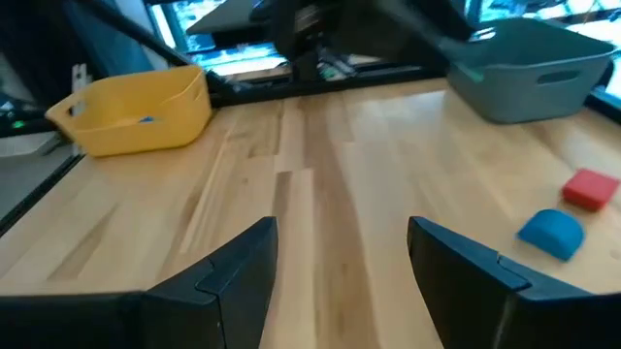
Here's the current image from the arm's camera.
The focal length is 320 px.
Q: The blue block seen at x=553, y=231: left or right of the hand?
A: Right.
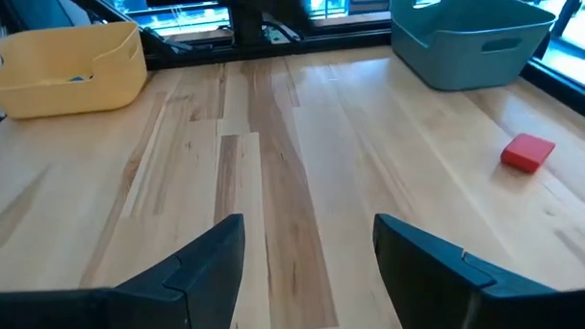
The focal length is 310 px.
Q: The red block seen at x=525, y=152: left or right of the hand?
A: Right.
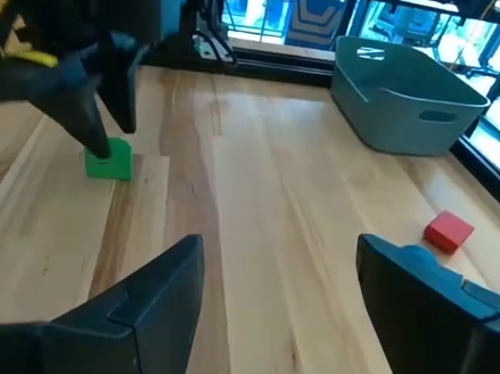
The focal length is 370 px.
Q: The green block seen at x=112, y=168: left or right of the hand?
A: Left.
